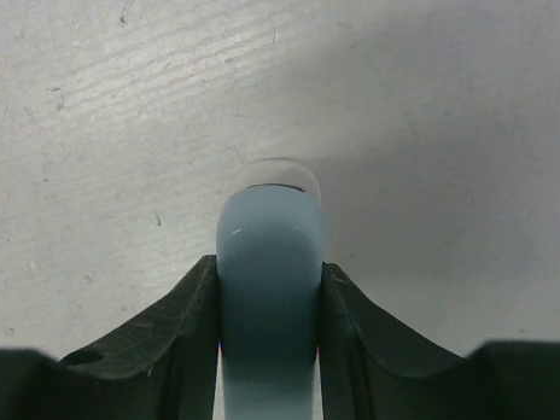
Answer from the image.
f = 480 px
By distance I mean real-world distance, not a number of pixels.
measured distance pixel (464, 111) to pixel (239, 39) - 7.7 cm
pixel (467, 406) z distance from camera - 4.3 cm
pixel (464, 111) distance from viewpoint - 15.5 cm
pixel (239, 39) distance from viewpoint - 15.3 cm
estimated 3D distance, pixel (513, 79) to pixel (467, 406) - 13.7 cm
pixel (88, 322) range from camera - 18.7 cm
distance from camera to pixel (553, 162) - 15.8 cm
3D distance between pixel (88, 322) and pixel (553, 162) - 18.0 cm
